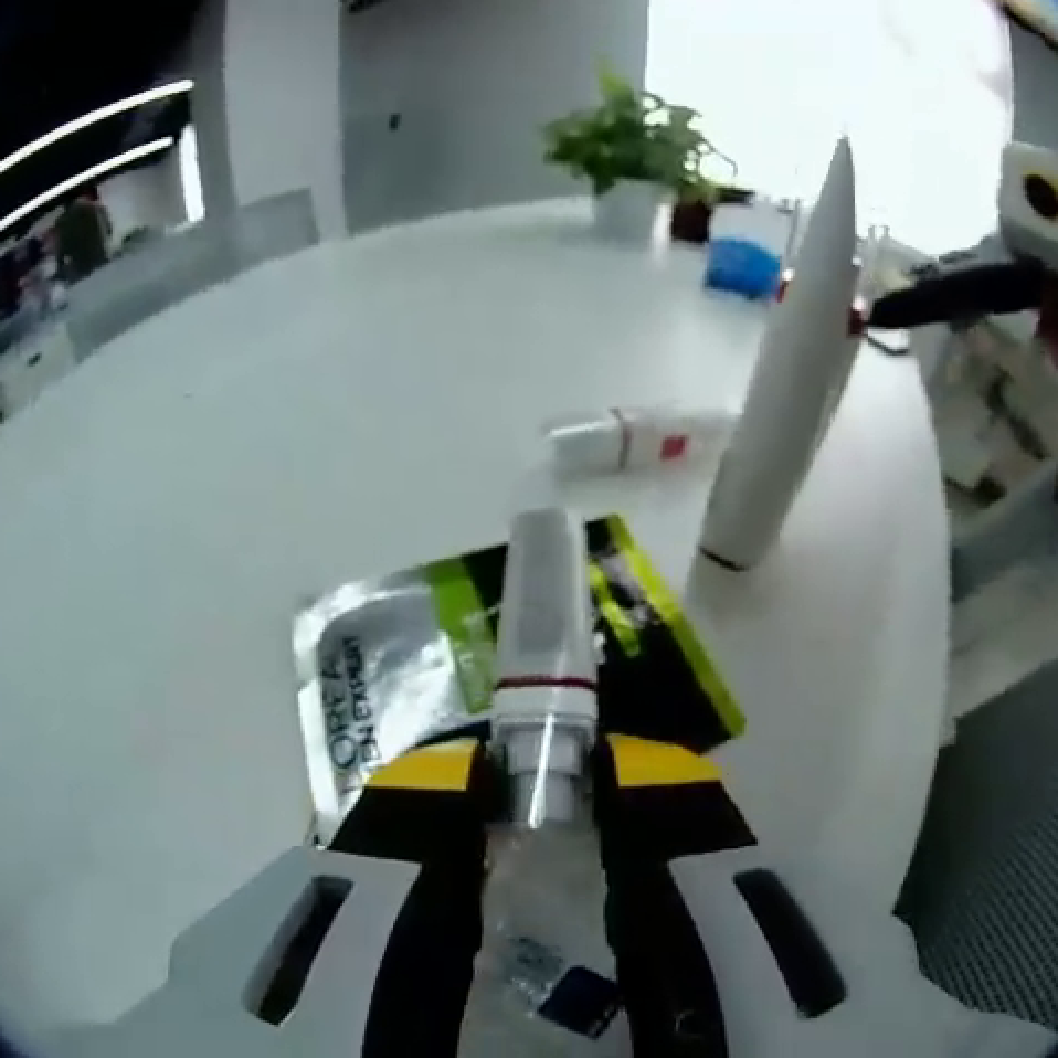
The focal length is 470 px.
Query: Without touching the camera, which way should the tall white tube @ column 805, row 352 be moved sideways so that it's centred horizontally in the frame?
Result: left
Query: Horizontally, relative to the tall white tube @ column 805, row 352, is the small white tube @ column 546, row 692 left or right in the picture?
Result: left
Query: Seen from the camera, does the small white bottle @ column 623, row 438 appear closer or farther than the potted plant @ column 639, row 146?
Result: closer
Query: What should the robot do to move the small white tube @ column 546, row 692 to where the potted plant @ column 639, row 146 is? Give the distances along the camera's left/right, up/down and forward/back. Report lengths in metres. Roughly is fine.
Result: right 0.21, up 0.78, forward 0.50
